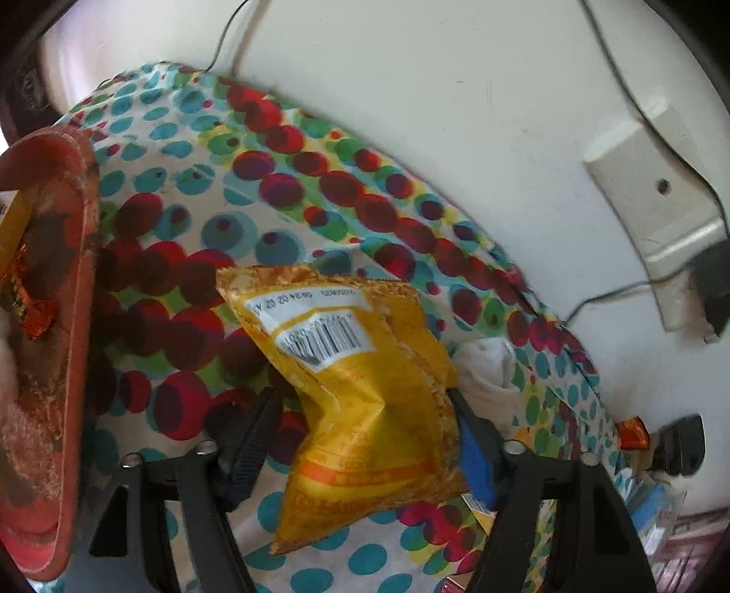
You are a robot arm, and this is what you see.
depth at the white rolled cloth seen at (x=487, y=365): 14.0 cm
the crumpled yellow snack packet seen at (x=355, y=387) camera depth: 8.2 cm
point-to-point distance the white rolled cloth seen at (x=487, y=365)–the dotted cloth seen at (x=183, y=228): 18.8 cm
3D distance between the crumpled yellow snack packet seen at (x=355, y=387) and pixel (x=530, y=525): 6.2 cm
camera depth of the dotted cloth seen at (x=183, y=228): 13.2 cm
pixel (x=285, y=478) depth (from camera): 11.4 cm
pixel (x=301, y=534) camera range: 7.1 cm
